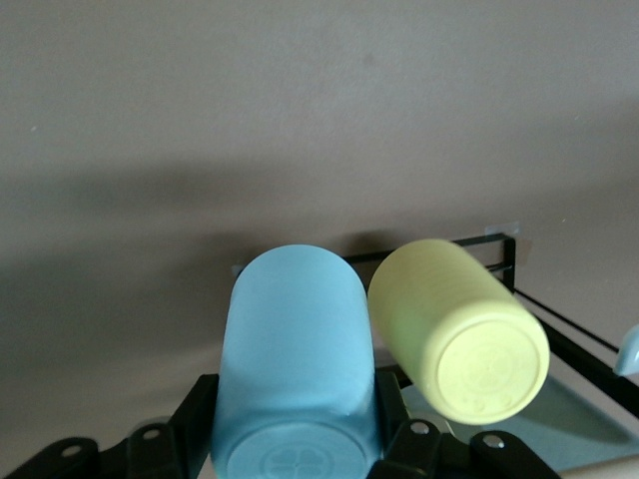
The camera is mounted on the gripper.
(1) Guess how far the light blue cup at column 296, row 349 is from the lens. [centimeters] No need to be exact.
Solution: Approximately 13 centimeters.
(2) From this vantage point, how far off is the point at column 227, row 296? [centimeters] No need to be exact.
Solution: Looks like 31 centimeters.
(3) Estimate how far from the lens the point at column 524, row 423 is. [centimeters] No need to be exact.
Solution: 23 centimeters.
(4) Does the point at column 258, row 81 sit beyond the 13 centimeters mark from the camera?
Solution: Yes.
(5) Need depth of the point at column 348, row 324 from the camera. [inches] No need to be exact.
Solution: 6 inches.
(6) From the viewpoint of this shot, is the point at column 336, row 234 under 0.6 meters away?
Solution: Yes.
